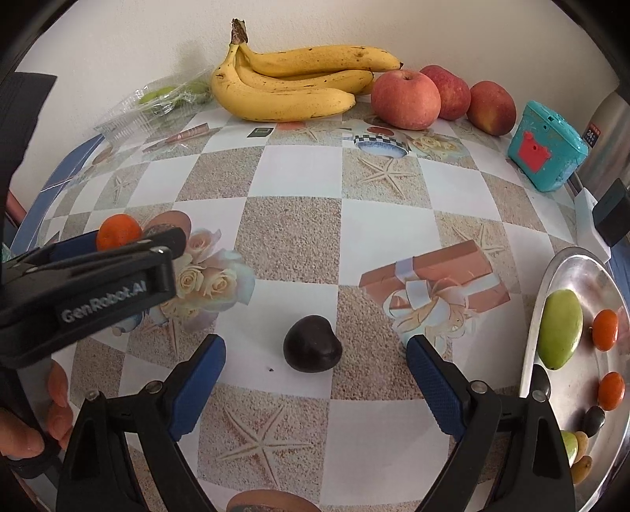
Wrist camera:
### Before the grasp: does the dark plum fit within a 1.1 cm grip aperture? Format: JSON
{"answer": false}

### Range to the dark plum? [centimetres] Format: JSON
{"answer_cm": 10.1}

